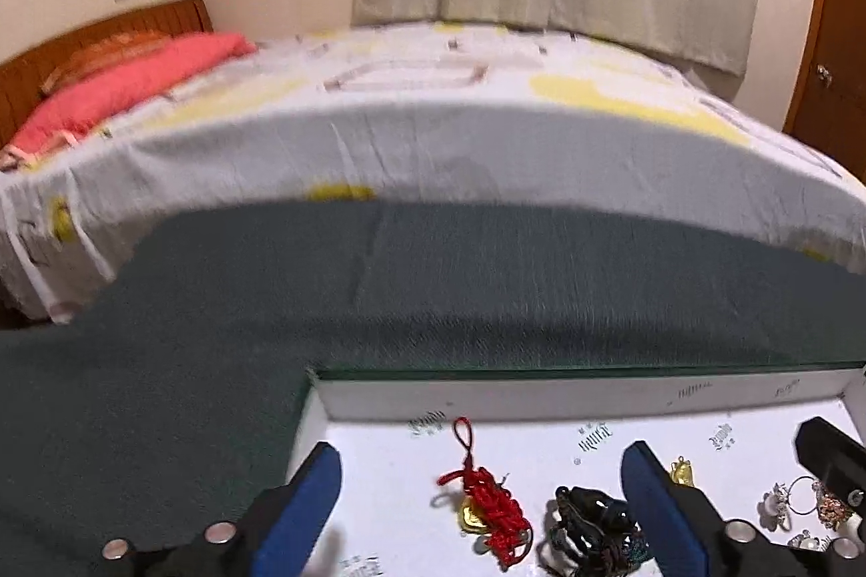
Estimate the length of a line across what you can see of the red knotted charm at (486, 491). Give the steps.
Physical size ≈ 2.0 cm
Opposite edges: (459, 507), (502, 482)
Size in the image = √((502 − 459)² + (507 − 482)²) = 50 px
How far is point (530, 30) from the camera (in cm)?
127.1
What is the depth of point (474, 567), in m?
0.139
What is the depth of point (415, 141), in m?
0.361
